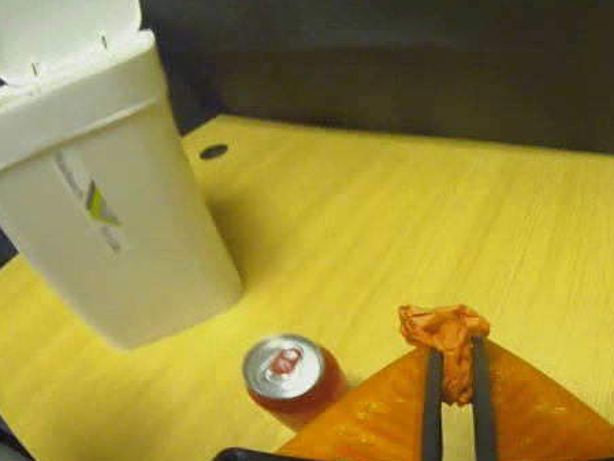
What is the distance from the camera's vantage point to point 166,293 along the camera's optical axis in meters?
0.417

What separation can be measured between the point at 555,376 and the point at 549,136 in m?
0.374

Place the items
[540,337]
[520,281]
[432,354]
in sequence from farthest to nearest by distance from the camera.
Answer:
1. [520,281]
2. [540,337]
3. [432,354]

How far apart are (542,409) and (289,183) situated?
0.557 m

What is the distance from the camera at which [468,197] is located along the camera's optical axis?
0.501 m

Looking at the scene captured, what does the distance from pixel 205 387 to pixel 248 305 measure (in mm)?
114

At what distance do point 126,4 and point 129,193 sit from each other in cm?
27.6

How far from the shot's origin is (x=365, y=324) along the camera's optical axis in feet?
1.313

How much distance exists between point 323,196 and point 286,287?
6.75 inches

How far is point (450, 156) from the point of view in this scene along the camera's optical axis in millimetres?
578

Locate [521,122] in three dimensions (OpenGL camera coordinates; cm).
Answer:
(27.9, 16.0, -50.8)

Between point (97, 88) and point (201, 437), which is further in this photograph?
point (201, 437)

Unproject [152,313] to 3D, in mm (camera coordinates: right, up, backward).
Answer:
(-163, -98, -423)

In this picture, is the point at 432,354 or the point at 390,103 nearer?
the point at 432,354

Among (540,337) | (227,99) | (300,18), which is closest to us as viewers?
(540,337)

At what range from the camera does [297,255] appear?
19.81 inches

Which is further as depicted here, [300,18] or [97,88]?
[300,18]

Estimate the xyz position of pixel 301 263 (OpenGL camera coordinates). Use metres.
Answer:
(-0.007, -0.041, -0.492)

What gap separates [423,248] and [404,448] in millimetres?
388

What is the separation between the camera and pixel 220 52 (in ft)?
2.257

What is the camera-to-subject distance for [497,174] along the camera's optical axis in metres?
0.519

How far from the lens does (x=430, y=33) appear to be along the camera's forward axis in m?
0.472

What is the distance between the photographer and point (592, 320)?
1.051 feet
